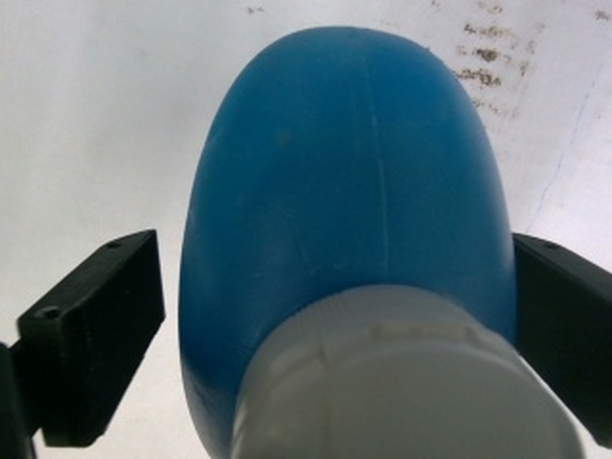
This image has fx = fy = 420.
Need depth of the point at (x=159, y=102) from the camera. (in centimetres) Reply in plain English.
In this image, the depth of the point at (x=159, y=102) is roughly 20.1 cm.
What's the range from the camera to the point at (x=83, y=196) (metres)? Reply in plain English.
Looking through the camera, the point at (x=83, y=196) is about 0.208 m away.
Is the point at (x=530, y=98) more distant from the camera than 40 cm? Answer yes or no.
No
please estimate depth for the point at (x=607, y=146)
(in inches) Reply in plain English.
The depth of the point at (x=607, y=146) is 9.0 in.
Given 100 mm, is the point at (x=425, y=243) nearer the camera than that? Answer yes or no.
Yes
